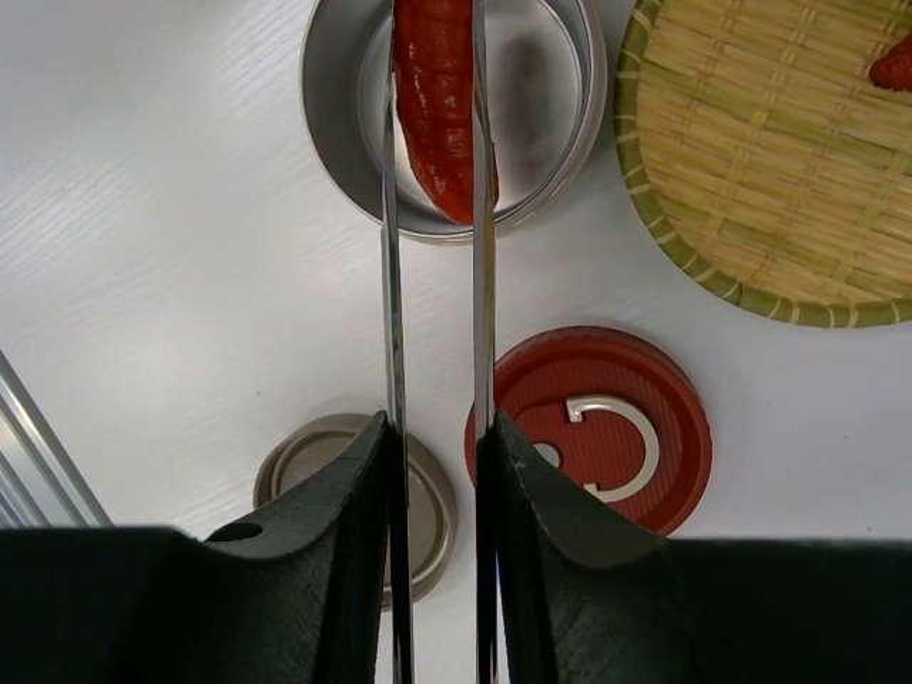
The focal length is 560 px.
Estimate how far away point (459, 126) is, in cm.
16.1
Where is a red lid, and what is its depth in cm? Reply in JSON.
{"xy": [603, 405], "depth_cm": 25.9}
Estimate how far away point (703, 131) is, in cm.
22.1
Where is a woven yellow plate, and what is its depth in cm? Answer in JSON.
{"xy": [764, 153], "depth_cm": 22.1}
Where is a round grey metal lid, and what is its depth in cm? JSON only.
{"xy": [321, 441], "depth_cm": 30.9}
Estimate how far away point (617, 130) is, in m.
0.22
